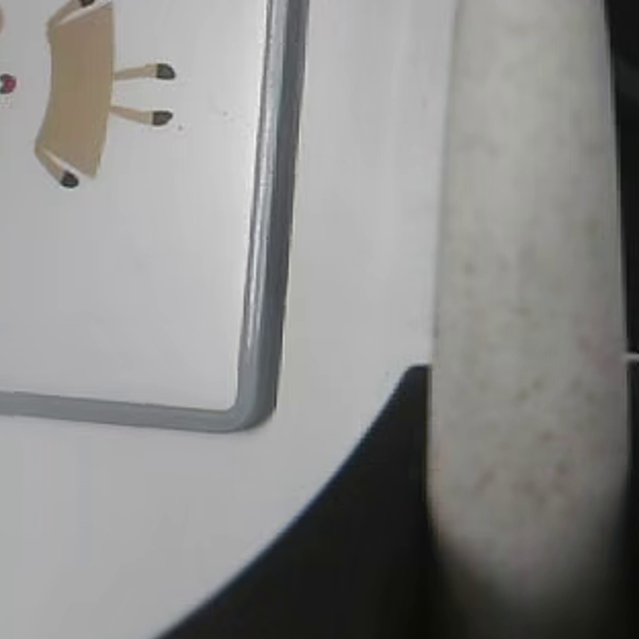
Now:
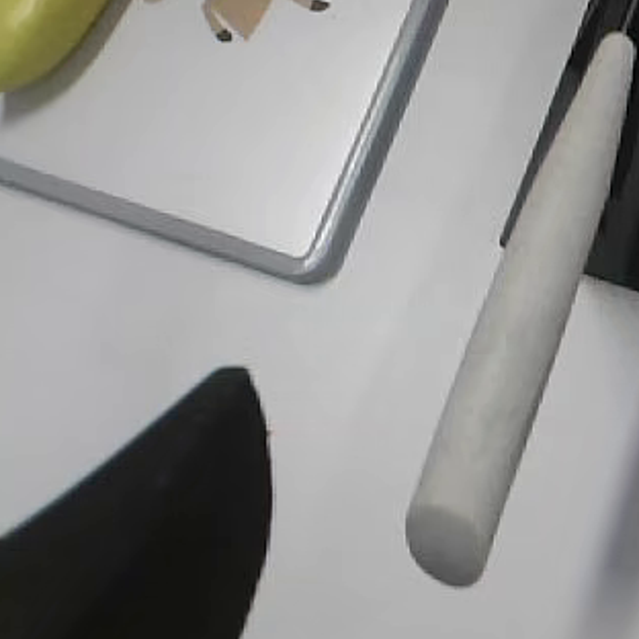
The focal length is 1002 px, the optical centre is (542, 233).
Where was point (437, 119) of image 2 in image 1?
[330, 212]
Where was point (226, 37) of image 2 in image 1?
[71, 182]
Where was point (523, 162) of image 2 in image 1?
[437, 236]
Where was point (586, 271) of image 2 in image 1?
hidden
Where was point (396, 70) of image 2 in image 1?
[269, 171]
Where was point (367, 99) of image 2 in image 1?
[247, 212]
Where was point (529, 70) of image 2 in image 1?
[414, 130]
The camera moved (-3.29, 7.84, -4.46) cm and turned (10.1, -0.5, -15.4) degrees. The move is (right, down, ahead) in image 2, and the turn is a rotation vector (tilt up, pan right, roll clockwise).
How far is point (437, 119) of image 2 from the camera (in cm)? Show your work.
In image 1: (330, 212)
Lens distortion: small
With the camera's turn undone = (330, 212) rotated by (-10.1, 0.5, 15.4) degrees = (327, 333)
Shift in y = 333 - 119 = 214 px
Pixels from centre = 333 - 233 = 100 px
Depth = (focal length × move down - pixels from centre × move ahead) / shift = (1002 × 7.84 - 100 × (-4.46)) / 214 = (7855.68 - (-446)) / 214 = 8301.68 / 214 = 38.8 cm
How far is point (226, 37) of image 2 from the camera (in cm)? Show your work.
In image 1: (71, 182)
Lens distortion: small
With the camera's turn undone = (71, 182) rotated by (-10.1, 0.5, 15.4) degrees = (90, 235)
Shift in y = 235 - 37 = 198 px
Pixels from centre = 235 - 233 = 2 px
Depth = (focal length × move down - pixels from centre × move ahead) / shift = (1002 × 7.84 - 2 × (-4.46)) / 198 = (7855.68 - (-8.92)) / 198 = 7864.6 / 198 = 39.7 cm
